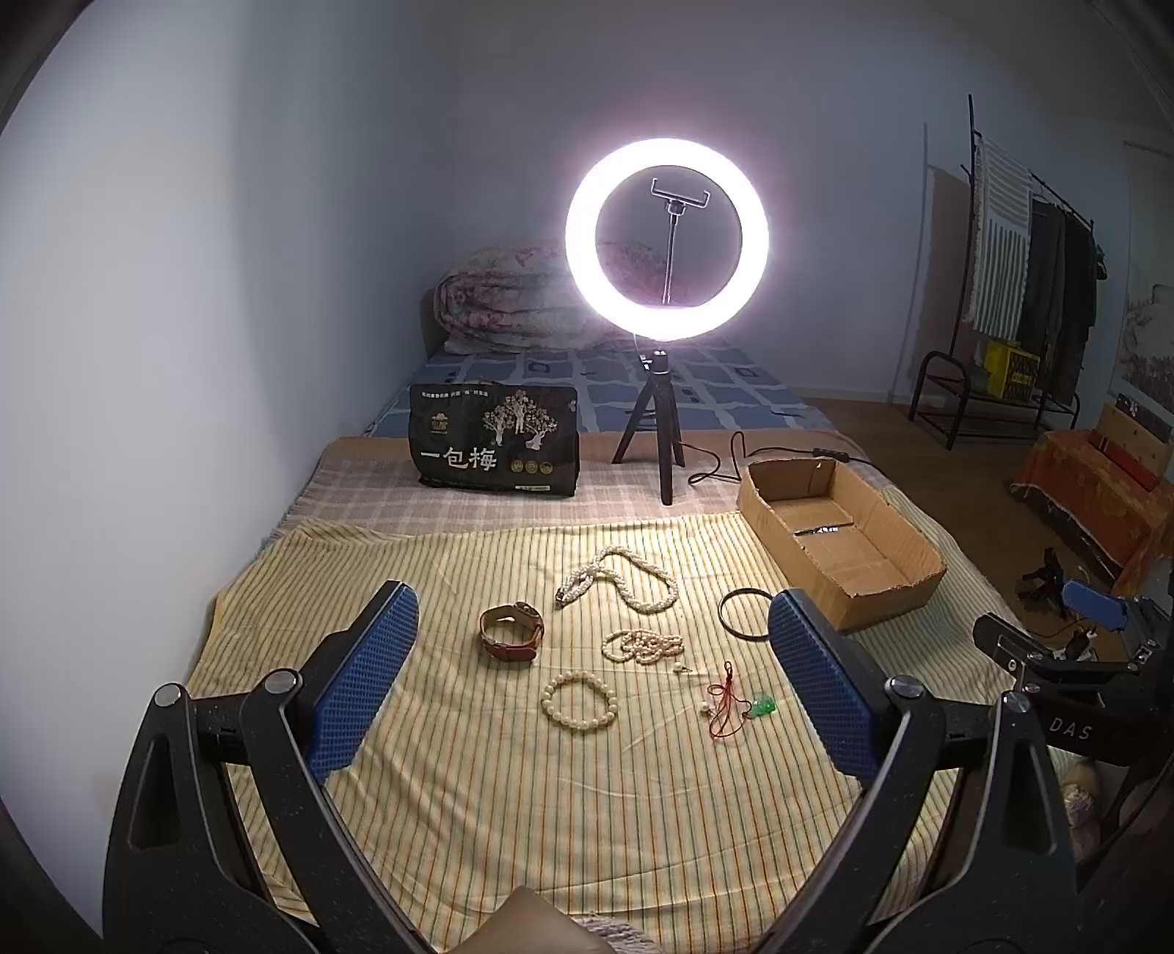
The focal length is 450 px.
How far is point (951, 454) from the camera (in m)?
1.49
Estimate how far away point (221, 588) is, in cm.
37.3
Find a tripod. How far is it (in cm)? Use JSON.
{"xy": [662, 396], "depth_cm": 59.6}
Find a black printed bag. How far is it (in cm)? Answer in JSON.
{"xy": [495, 448], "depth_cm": 59.3}
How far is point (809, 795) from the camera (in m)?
0.24
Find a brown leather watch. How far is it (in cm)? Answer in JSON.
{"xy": [511, 632], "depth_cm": 40.3}
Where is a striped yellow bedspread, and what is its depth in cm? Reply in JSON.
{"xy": [513, 807], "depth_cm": 25.1}
